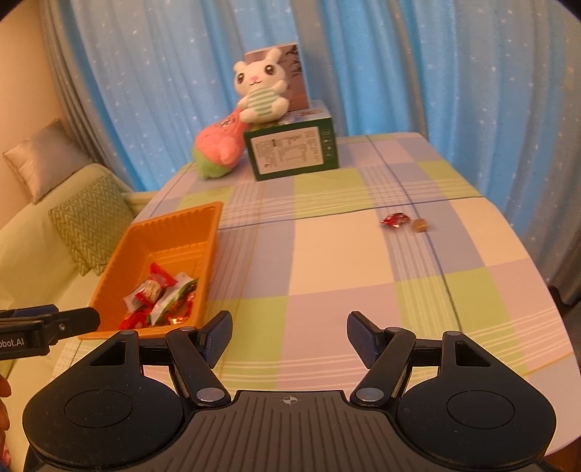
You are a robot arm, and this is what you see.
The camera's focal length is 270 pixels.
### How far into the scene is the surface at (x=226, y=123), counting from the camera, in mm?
about 680 millimetres

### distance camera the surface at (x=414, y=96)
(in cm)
about 65.3 centimetres

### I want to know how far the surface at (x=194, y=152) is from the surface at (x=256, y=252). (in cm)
about 42.2 centimetres

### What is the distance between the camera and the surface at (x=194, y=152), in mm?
about 691 millimetres

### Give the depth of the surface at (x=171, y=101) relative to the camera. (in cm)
about 96.6 centimetres

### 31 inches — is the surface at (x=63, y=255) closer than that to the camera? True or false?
false

